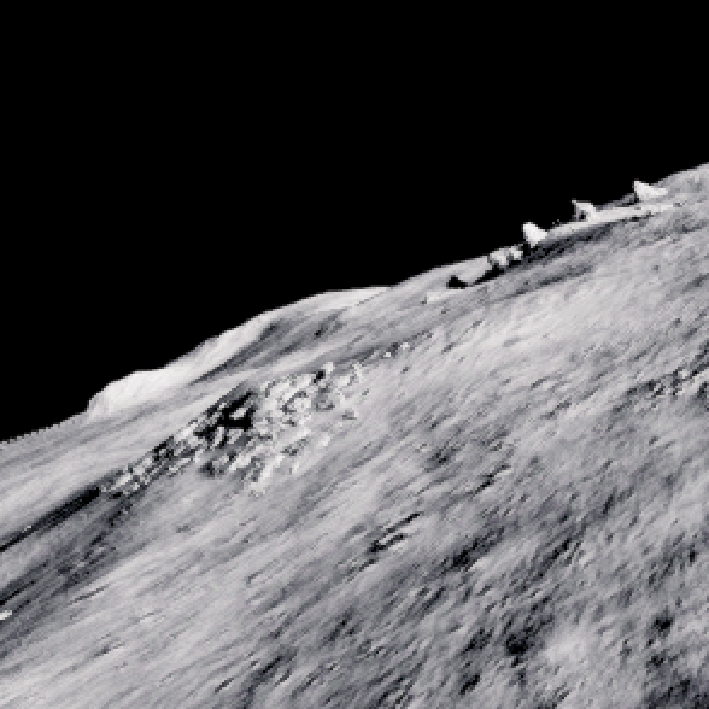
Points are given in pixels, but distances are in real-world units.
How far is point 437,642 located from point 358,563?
507 centimetres

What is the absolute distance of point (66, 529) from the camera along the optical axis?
37.8m

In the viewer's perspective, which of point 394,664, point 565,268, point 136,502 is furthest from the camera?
point 565,268

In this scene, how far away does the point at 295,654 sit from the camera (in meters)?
17.1

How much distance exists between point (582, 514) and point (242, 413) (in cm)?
2203

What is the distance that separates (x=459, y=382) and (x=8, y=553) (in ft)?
83.4

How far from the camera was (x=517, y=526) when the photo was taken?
1911 centimetres

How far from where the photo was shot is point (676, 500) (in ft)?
57.8

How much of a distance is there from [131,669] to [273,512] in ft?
26.8

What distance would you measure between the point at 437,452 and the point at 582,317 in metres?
11.3

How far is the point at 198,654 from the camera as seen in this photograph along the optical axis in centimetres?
1876

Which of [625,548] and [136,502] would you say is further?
[136,502]

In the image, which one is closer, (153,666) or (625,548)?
(625,548)

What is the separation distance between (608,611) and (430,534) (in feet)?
20.9

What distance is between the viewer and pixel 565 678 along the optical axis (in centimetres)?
1335

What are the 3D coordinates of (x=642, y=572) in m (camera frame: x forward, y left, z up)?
(15.47, -5.38, -4.19)

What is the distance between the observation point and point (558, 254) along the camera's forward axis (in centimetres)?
6430

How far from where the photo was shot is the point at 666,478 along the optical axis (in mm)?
18697

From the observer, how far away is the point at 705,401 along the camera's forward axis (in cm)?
2194

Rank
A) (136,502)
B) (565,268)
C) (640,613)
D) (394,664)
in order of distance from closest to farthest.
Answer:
(640,613)
(394,664)
(136,502)
(565,268)

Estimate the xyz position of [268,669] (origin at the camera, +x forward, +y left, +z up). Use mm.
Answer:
(16910, 1961, -6931)

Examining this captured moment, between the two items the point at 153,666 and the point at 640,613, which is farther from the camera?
the point at 153,666

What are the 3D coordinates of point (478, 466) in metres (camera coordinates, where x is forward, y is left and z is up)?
(23.55, -3.54, -3.38)
